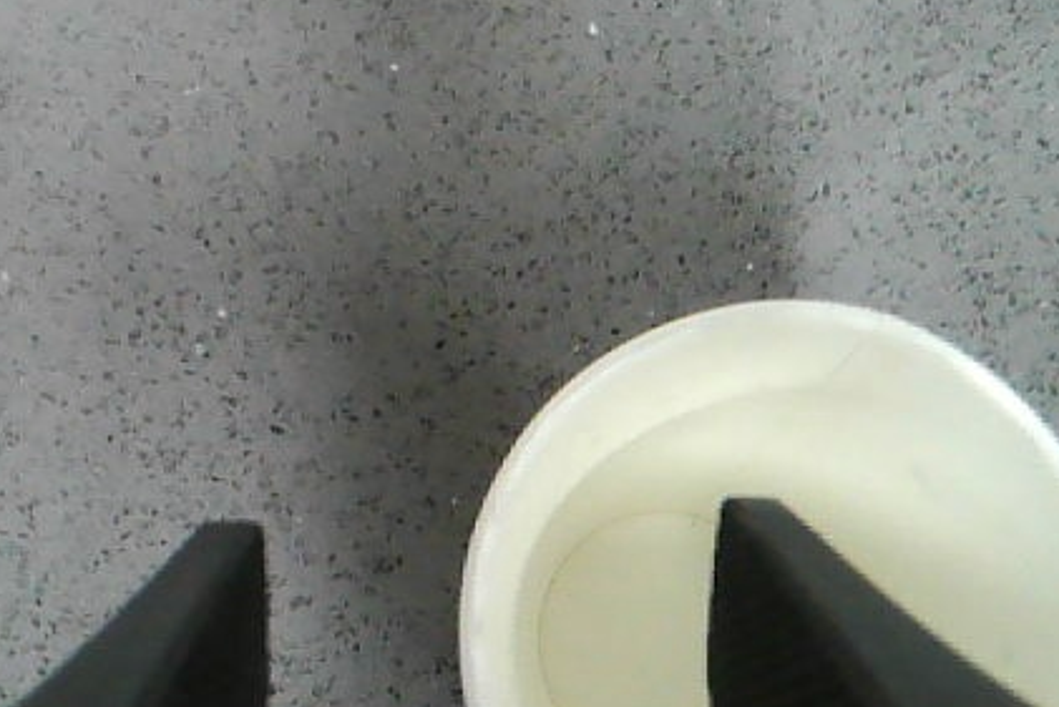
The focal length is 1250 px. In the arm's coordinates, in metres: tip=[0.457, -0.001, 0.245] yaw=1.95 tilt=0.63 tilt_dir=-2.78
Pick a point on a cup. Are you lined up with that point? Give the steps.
Cup: at (831, 408)
Where the gripper would land if it went straight down: (477, 589)
Error right in the image: about 0.056 m
Error up in the image: about 0.028 m
Image right, in the arm's axes = (cos(yaw), sin(yaw)) = (cos(1.95), sin(1.95)) = (-0.370, 0.929)
Image up, in the arm's axes = (-sin(yaw), cos(yaw)) = (-0.929, -0.370)
Move = error right * image right + error up * image up = 0.056 * (-0.370, 0.929) + 0.028 * (-0.929, -0.370) = (-0.047, 0.042) m
New position = tip + move = (0.457, -0.001) + (-0.047, 0.042) = (0.410, 0.041) m
Length of the move = sqrt((-0.047)^2 + 0.042^2) = 0.063 m
Lined up (within 0.02 m)? 0.063 >= 0.02, so no
